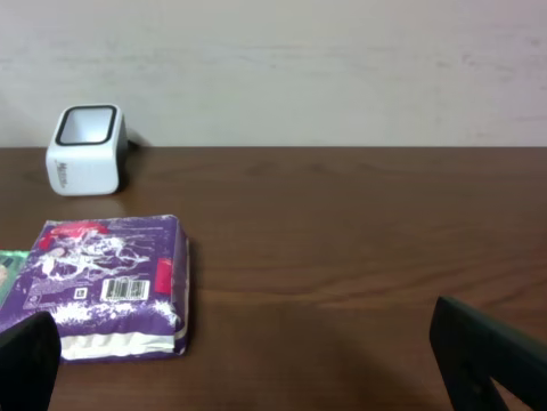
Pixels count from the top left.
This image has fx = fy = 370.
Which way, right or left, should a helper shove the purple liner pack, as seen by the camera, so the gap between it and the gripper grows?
left
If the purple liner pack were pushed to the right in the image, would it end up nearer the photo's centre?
yes
